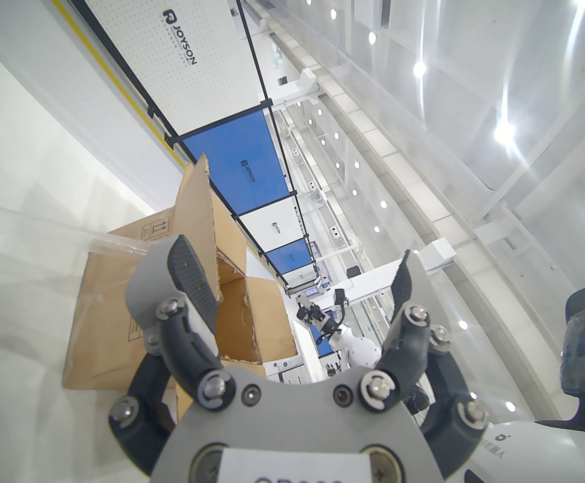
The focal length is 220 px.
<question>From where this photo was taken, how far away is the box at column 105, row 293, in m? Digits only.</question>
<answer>0.300</answer>
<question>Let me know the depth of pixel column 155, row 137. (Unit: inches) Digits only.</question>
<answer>79.0</answer>
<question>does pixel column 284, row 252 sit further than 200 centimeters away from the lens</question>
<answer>yes</answer>
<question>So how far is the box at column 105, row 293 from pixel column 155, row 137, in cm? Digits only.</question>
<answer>228.1</answer>
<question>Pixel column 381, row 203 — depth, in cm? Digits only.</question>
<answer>615.6</answer>
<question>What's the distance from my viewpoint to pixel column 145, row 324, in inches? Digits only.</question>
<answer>3.2</answer>
